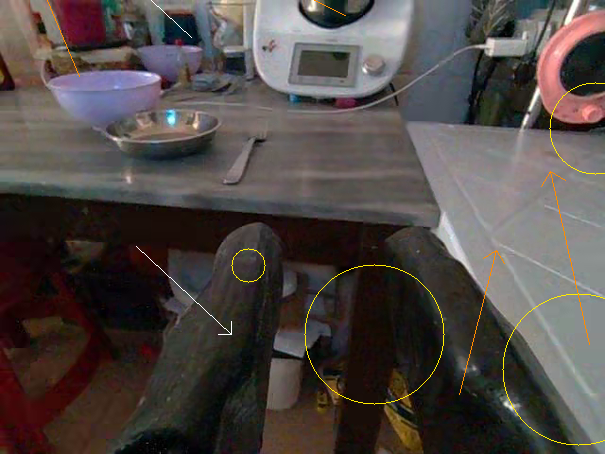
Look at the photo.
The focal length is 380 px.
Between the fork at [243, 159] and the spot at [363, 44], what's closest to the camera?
the fork at [243, 159]
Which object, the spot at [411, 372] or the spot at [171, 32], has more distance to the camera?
the spot at [171, 32]
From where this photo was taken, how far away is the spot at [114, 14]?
84.9 cm
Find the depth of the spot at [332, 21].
67.2 cm
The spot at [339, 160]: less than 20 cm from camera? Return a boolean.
false
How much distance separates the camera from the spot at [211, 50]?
85.2 cm
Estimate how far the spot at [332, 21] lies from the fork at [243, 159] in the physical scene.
39.3 cm
